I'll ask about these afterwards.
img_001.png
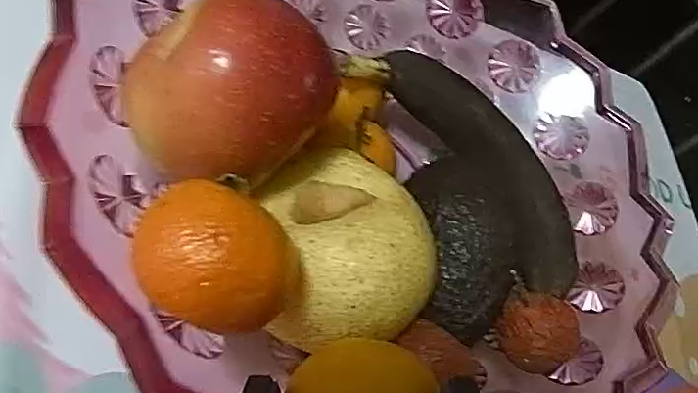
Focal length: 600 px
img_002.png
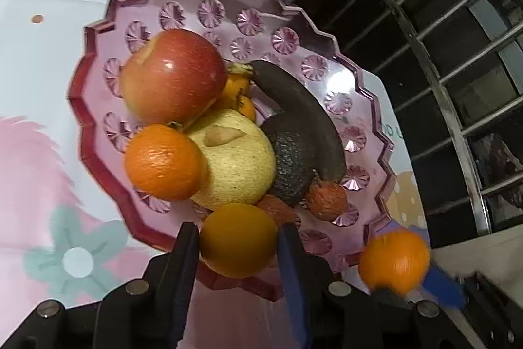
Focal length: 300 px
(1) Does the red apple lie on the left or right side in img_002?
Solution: left
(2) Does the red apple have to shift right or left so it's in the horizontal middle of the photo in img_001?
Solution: right
